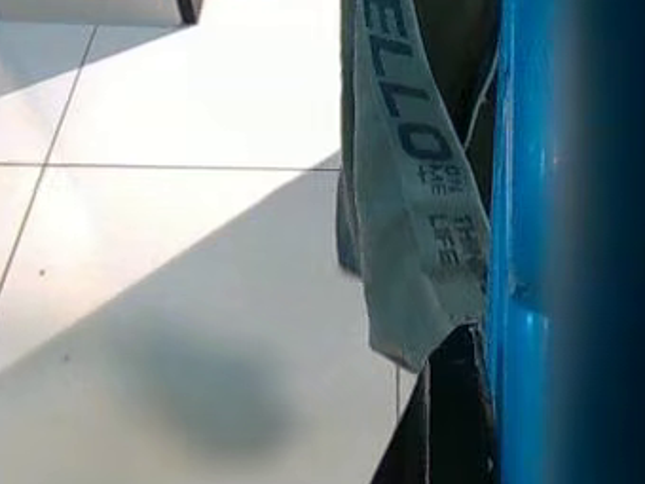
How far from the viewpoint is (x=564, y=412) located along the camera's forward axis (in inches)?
2.39

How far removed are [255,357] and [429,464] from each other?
88.8cm

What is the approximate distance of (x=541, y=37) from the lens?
0.061 m

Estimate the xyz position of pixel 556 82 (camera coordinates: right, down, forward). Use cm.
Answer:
(1.9, -1.3, 6.0)

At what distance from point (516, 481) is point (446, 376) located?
1.7 cm

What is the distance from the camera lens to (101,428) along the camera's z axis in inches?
35.55

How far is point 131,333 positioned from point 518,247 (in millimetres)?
951

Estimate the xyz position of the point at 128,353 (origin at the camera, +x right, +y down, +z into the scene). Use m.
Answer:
(-0.228, 0.134, 0.958)

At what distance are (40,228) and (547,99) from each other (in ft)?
3.510

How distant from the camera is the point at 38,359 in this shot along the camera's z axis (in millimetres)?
951

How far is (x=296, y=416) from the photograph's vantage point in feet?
2.963

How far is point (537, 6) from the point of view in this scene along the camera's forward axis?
6.1 centimetres

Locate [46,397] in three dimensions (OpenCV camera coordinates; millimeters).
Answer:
(-310, 177, 925)

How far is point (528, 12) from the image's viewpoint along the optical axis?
62mm

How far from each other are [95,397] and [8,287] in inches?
7.66

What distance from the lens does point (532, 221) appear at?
0.062 m

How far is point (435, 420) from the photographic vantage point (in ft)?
0.250
